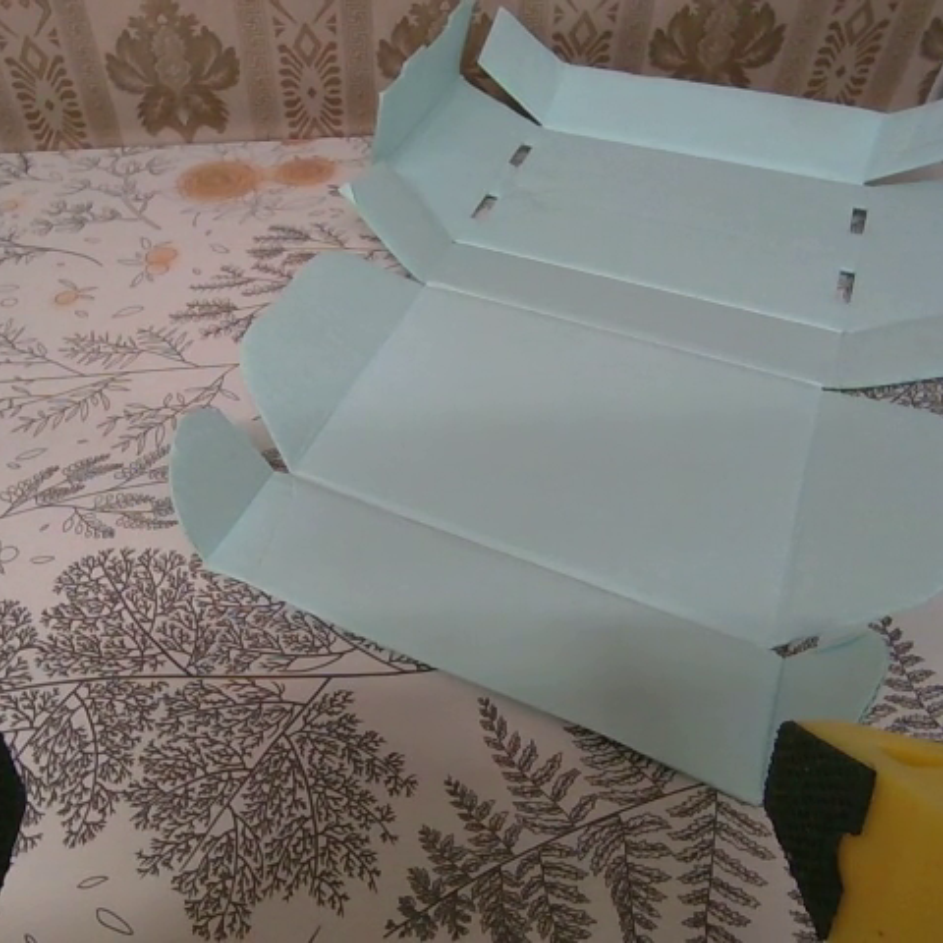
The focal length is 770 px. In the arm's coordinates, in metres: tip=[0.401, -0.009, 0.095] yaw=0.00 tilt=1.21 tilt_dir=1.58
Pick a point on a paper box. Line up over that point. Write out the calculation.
Paper box: pixel (580, 482)
Going straight down, the gripper lands at: (409, 934)
Offset right in the image ≈ 0.054 m
Offset up in the image ≈ 0.115 m
Image right, in the arm's axes = (cos(yaw), sin(yaw)) = (cos(0.00), sin(0.00)) = (1.000, 0.000)
Image up, in the arm's axes = (-sin(yaw), cos(yaw)) = (0.000, 1.000)
Move = offset right × image right + offset up × image up = 0.054 × (1.000, 0.000) + 0.115 × (0.000, 1.000) = (0.054, 0.115) m
New position = tip + move = (0.401, -0.009) + (0.054, 0.115) = (0.455, 0.106) m
Length of the move = √(0.054² + 0.115²) = 0.127 m
Lined up to begin with (within 0.02 m)? 0.127 ≥ 0.02, so no
